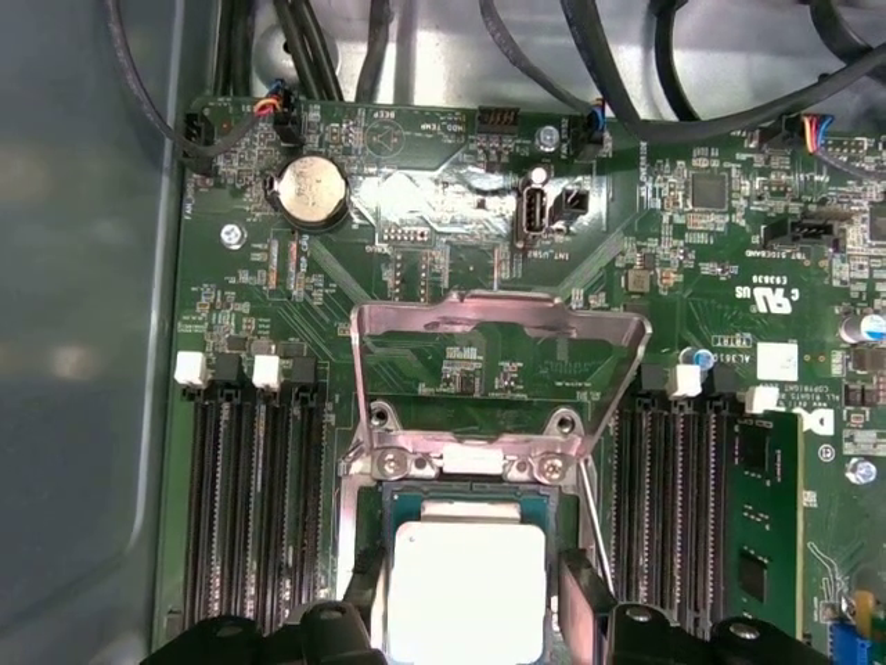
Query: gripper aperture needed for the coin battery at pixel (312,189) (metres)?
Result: 0.022 metres.
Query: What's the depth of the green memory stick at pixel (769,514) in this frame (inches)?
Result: 5.7 inches.
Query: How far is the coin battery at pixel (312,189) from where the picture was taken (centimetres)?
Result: 16.2 centimetres.
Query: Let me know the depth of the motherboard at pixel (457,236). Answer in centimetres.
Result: 16.9 centimetres.
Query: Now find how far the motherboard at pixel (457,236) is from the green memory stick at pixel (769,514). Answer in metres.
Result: 0.116 metres.
